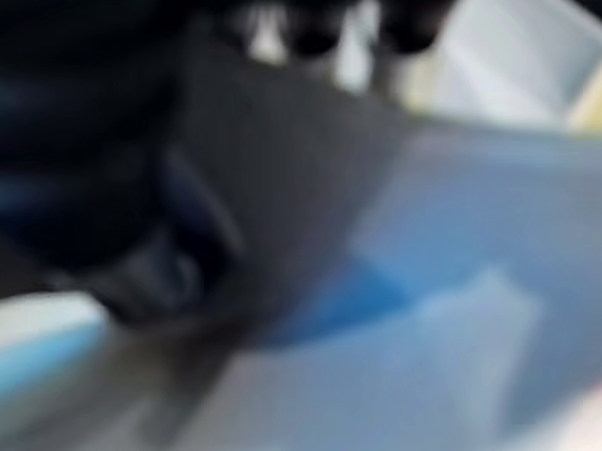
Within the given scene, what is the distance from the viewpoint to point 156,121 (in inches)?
2.57

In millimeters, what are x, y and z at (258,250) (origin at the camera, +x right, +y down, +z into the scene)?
(-10, 6, 111)

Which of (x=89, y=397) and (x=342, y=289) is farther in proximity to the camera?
(x=342, y=289)

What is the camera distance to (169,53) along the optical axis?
0.199 feet

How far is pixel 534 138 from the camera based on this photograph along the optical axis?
142mm

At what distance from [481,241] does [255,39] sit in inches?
3.69

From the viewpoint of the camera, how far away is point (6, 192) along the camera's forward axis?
0.194 ft

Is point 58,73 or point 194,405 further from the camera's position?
point 194,405

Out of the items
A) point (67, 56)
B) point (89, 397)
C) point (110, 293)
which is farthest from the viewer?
point (89, 397)

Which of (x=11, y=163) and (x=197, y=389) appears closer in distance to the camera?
(x=11, y=163)

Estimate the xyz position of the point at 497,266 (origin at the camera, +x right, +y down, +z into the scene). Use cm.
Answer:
(6.4, 1.4, 15.7)

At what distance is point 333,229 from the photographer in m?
0.121

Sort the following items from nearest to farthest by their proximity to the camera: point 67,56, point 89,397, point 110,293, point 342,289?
point 67,56, point 110,293, point 89,397, point 342,289

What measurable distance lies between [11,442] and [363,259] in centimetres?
9.8

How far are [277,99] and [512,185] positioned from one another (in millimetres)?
83

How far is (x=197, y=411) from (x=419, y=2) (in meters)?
0.113

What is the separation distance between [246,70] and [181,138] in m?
0.022

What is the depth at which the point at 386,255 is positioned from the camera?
13.8 centimetres

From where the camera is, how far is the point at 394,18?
0.317 ft

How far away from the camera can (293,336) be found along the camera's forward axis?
0.134 m

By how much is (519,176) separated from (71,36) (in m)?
0.133

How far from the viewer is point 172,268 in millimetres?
92

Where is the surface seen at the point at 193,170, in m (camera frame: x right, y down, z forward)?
(-0.023, -0.011, 0.097)
